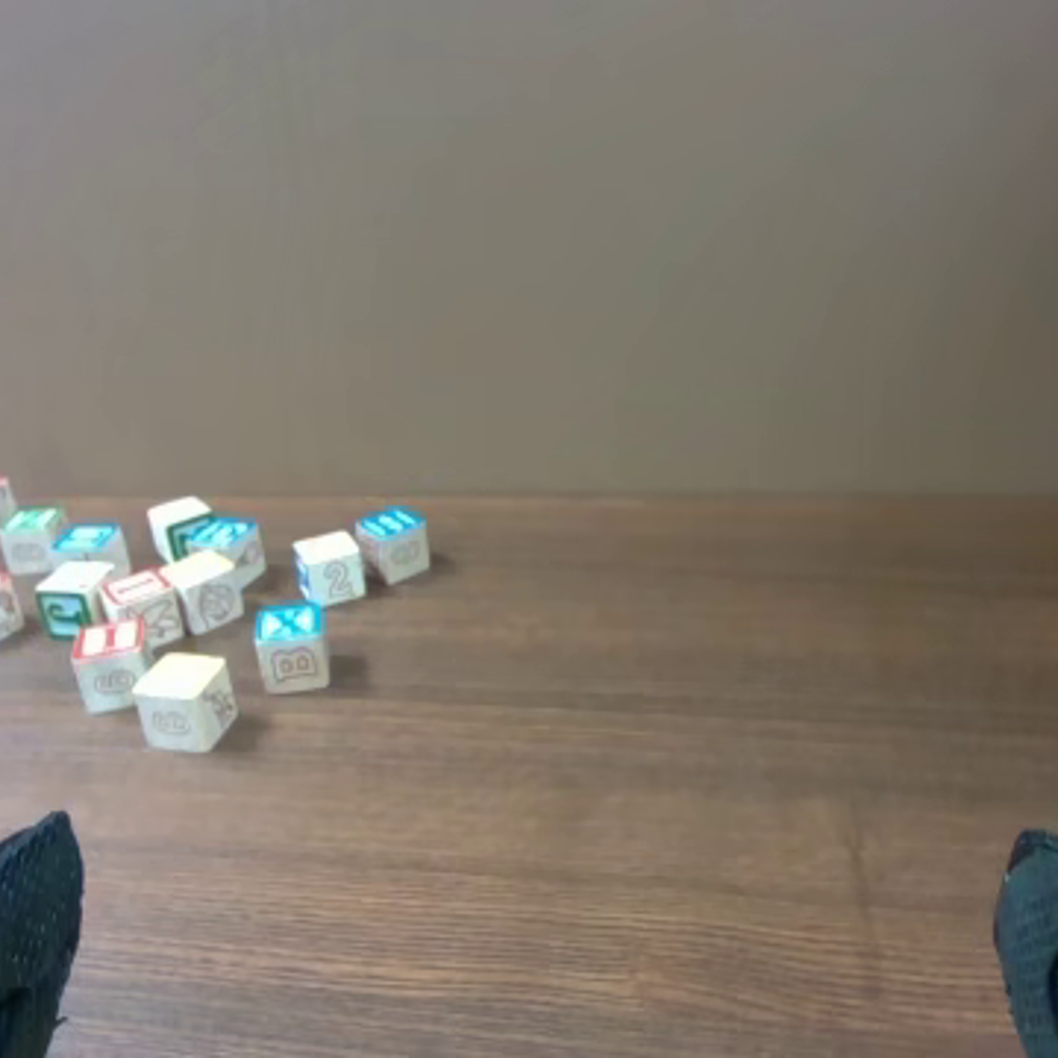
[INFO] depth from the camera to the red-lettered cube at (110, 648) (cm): 43.6
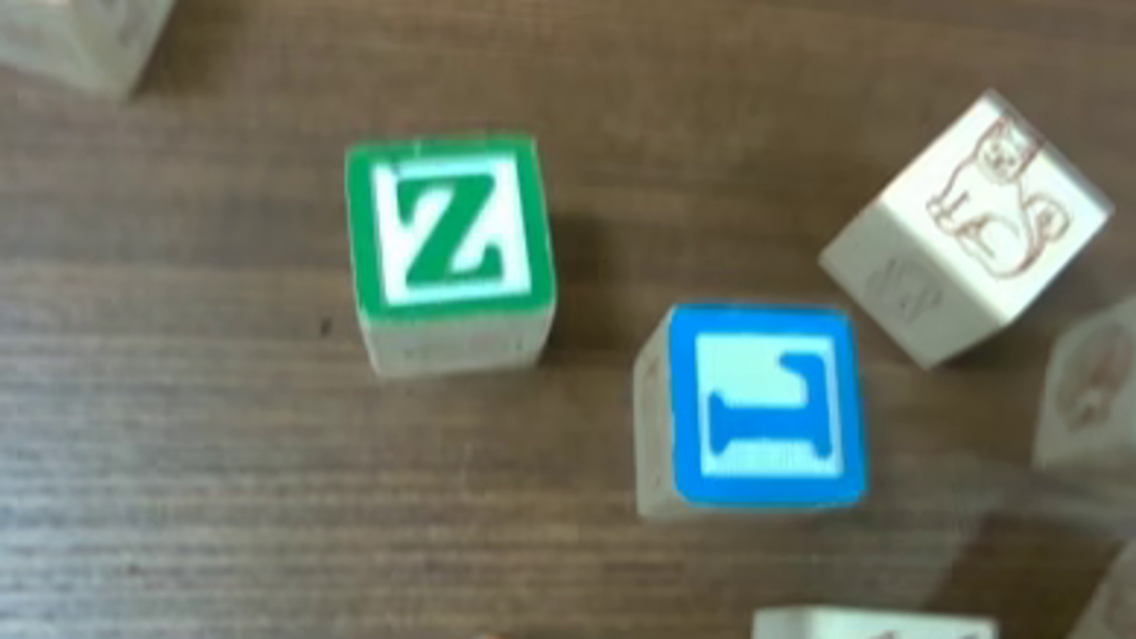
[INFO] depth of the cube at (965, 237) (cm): 15.7
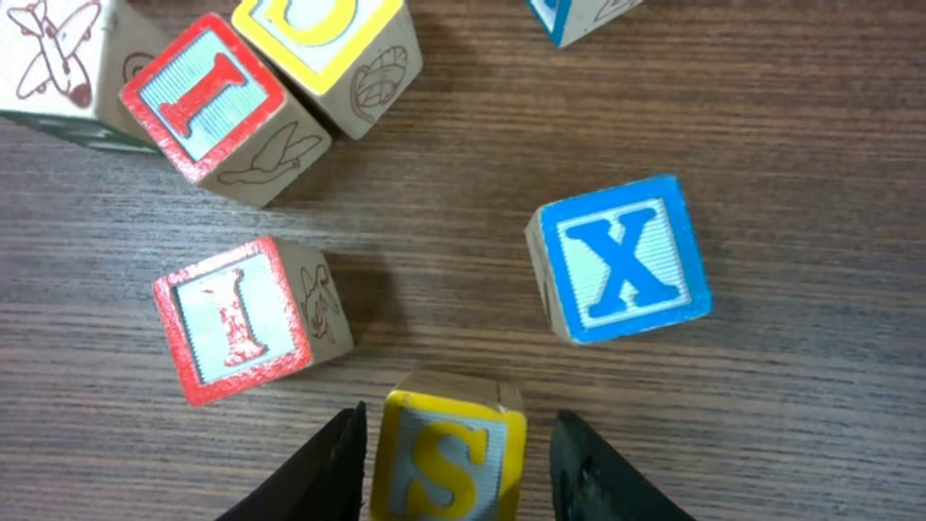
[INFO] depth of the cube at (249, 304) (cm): 10.2
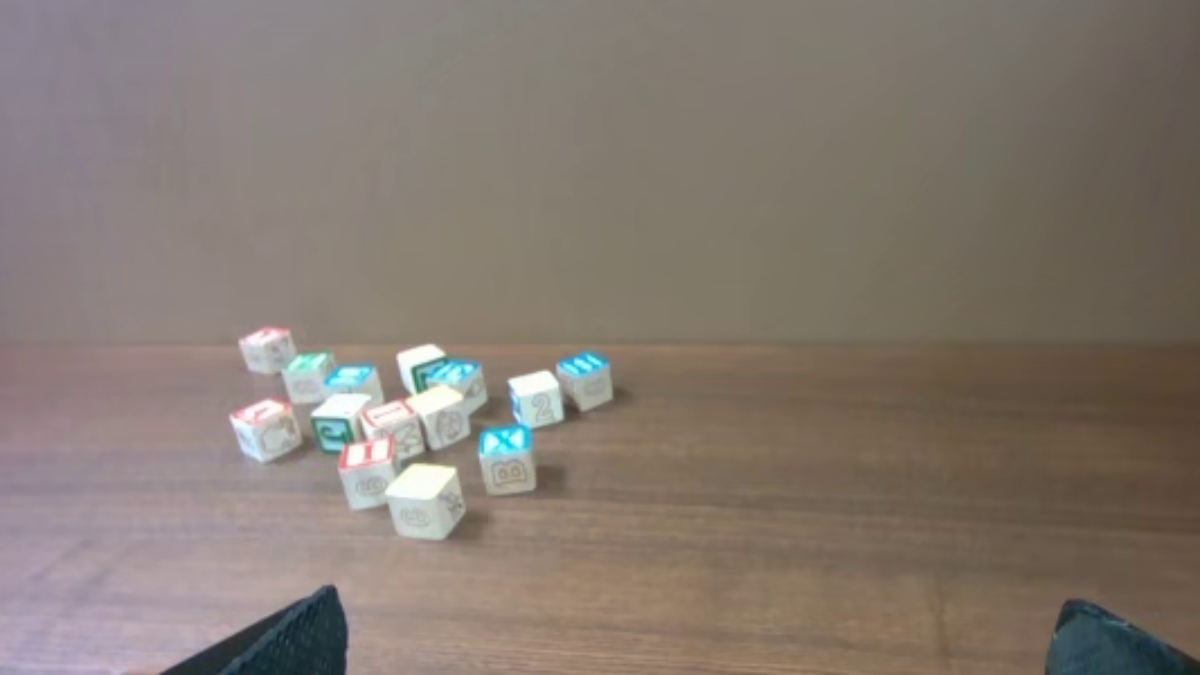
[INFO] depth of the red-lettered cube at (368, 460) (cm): 43.6
